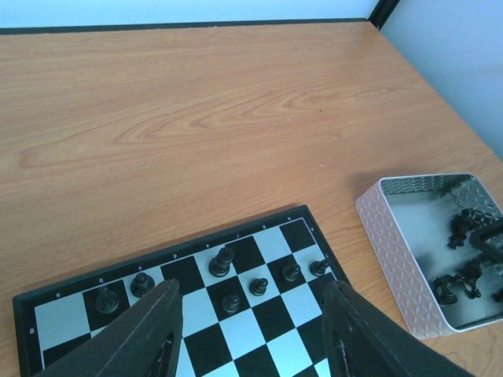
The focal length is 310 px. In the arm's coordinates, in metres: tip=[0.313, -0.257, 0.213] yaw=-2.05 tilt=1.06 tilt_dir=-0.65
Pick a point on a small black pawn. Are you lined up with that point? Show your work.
Small black pawn: at (231, 300)
Where the gripper would land if it went straight down: (188, 359)
Gap right in the picture ≈ 0.032 m
Gap up in the picture ≈ 0.046 m
Picture right, in the arm's axes = (cos(yaw), sin(yaw)) = (cos(-2.05), sin(-2.05)) = (-0.461, -0.887)
Picture up, in the arm's axes = (-sin(yaw), cos(yaw)) = (0.887, -0.461)
Move = gap right × picture right + gap up × picture up = 0.032 × (-0.461, -0.887) + 0.046 × (0.887, -0.461) = (0.026, -0.050) m
Target = tip + move = (0.313, -0.257) + (0.026, -0.050) = (0.339, -0.307) m
Distance to move = √(0.026² + (-0.050)²) = 0.056 m
Lined up (within 0.02 m)? 0.056 ≥ 0.02, so no
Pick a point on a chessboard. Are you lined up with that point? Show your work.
Chessboard: at (269, 337)
Where the gripper would land if it went straight down: (188, 359)
Gap right in the picture ≈ 0.068 m
Gap up in the picture ≈ 0.019 m
Picture right, in the arm's axes = (cos(yaw), sin(yaw)) = (cos(-2.05), sin(-2.05)) = (-0.461, -0.887)
Picture up, in the arm's axes = (-sin(yaw), cos(yaw)) = (0.887, -0.461)
Move = gap right × picture right + gap up × picture up = 0.068 × (-0.461, -0.887) + 0.019 × (0.887, -0.461) = (-0.014, -0.069) m
Target = tip + move = (0.313, -0.257) + (-0.014, -0.069) = (0.299, -0.326) m
Distance to move = √((-0.014)² + (-0.069)²) = 0.070 m
Lined up (within 0.02 m)? 0.070 ≥ 0.02, so no
